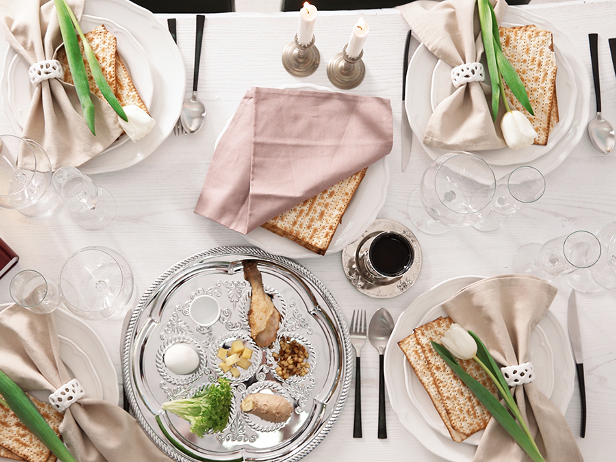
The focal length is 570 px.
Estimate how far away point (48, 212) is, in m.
0.857
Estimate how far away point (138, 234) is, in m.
0.865
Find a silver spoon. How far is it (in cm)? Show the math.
Pixel: (380, 344)
Edges: (380, 308), (382, 438)
Size in the image = √((382 − 380)² + (438 − 308)²) = 130 px
Actual size ≈ 19.4 cm
Depth = focal length × actual size / size in the image = 570 × 19.4 / 130 = 85.1 cm
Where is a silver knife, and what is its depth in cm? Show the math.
Pixel: (578, 354)
Edges: (573, 290), (583, 436)
Size in the image = √((583 − 573)² + (436 − 290)²) = 146 px
Actual size ≈ 22.2 cm
Depth = focal length × actual size / size in the image = 570 × 22.2 / 146 = 86.7 cm
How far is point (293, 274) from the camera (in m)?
0.850
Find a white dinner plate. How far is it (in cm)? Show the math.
Pixel: (401, 362)
Edges: (387, 381), (570, 350)
Size in the image = √((570 − 387)² + (381 − 350)²) = 186 px
Actual size ≈ 27.3 cm
Depth = focal length × actual size / size in the image = 570 × 27.3 / 186 = 83.7 cm
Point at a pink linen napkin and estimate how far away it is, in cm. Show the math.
Pixel: (290, 151)
Edges: (196, 204), (388, 102)
Size in the image = √((388 − 196)² + (204 − 102)²) = 217 px
Actual size ≈ 31.7 cm
Depth = focal length × actual size / size in the image = 570 × 31.7 / 217 = 83.3 cm
